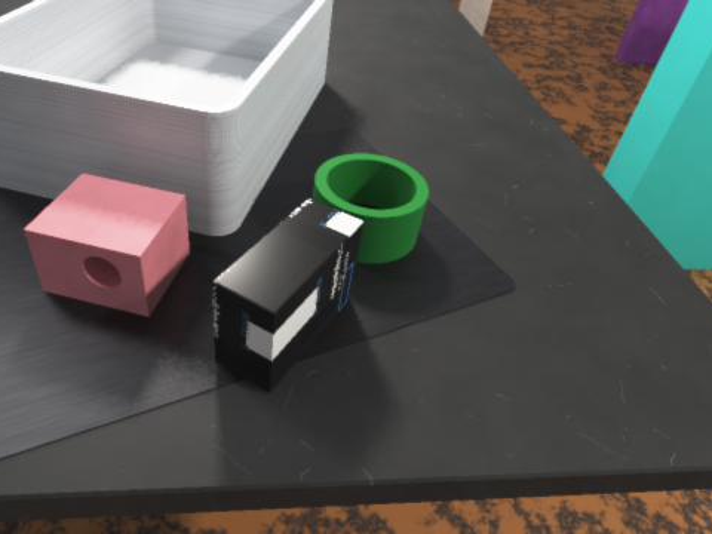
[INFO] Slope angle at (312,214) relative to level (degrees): 0 degrees
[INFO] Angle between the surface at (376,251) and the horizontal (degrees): 90 degrees
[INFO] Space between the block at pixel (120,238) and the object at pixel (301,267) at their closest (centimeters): 6.4 cm
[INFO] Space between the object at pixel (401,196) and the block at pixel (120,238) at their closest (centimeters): 10.7 cm
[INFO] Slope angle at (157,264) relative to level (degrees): 90 degrees
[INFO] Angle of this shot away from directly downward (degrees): 49 degrees
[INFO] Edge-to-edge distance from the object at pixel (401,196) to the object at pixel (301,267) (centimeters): 3.9 cm
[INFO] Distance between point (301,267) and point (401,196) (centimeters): 19.4 cm
